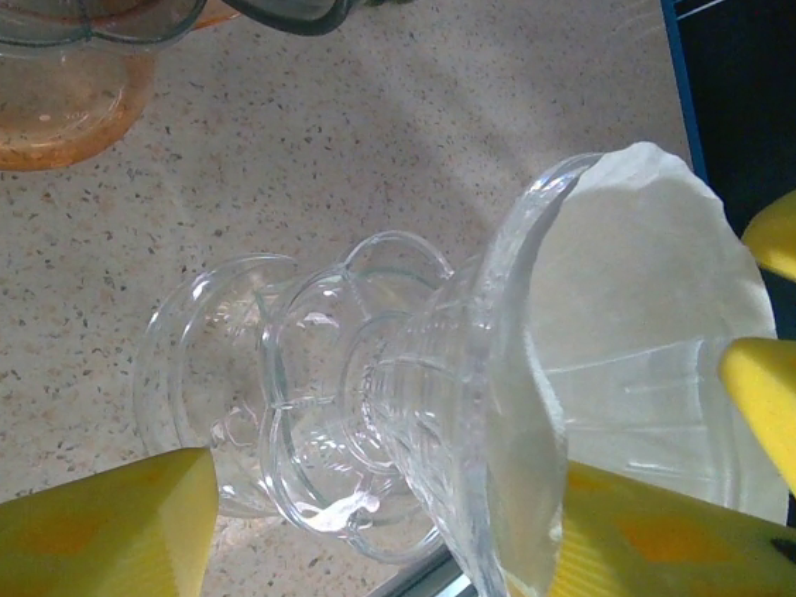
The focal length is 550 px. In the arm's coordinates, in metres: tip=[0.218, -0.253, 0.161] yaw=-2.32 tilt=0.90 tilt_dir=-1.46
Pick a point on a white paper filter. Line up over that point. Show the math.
White paper filter: at (637, 294)
Where the gripper would land: (114, 416)
Offset right in the picture ≈ 0.078 m
Offset up in the picture ≈ 0.037 m
Picture right, in the arm's axes = (cos(yaw), sin(yaw)) = (cos(-2.32), sin(-2.32)) = (-0.681, -0.732)
Picture up, in the arm's axes = (-sin(yaw), cos(yaw)) = (0.732, -0.681)
Move = offset right × picture right + offset up × picture up = 0.078 × (-0.681, -0.732) + 0.037 × (0.732, -0.681) = (-0.026, -0.082) m
Target = tip + move = (0.218, -0.253) + (-0.026, -0.082) = (0.192, -0.335) m
Length of the move = √((-0.026)² + (-0.082)²) = 0.086 m
Lined up already (within 0.02 m)? 0.086 ≥ 0.02, so no
